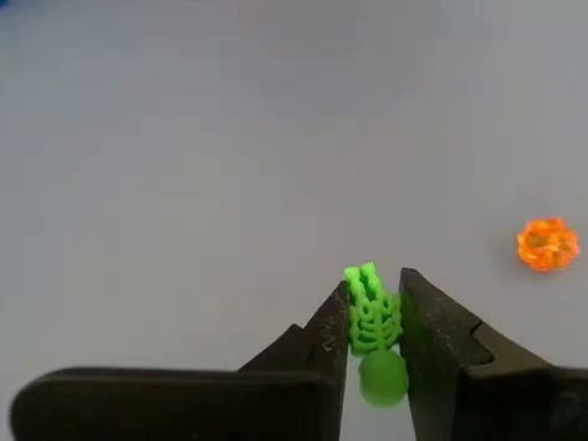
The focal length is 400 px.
depth offset the spot at pixel 338,163 relative to the spot at pixel 370,283: 11.1 cm
spatial distance the spot at pixel 370,283 to the spot at pixel 564,52: 21.8 cm
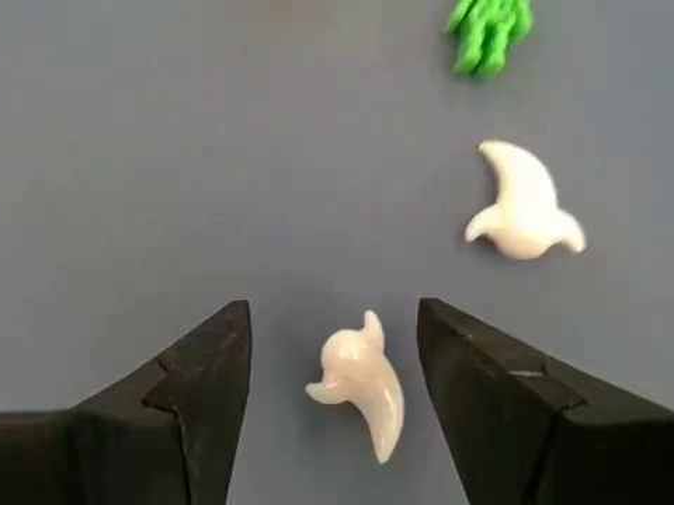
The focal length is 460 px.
spatial distance the spot at pixel 419,114 to the spot at pixel 605,164: 5.3 cm
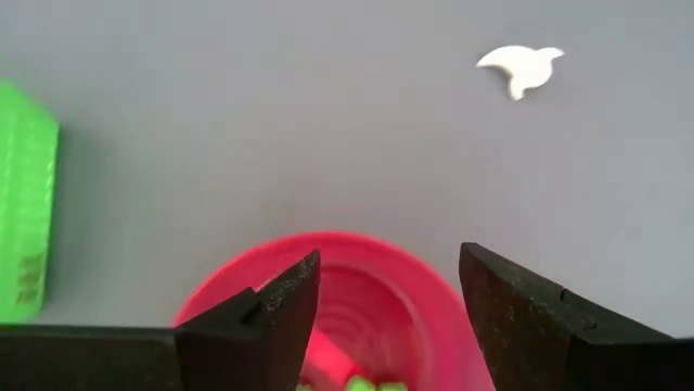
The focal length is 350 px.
spatial distance the spot at pixel 159,47 to the spot at pixel 428,196: 15.2 cm
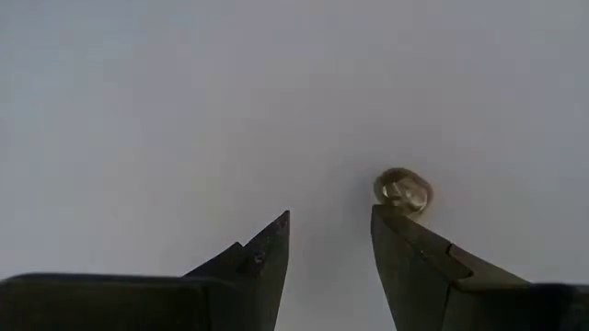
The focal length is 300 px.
spatial distance the spot at pixel 537,165 to the spot at pixel 357,278: 8.5 cm
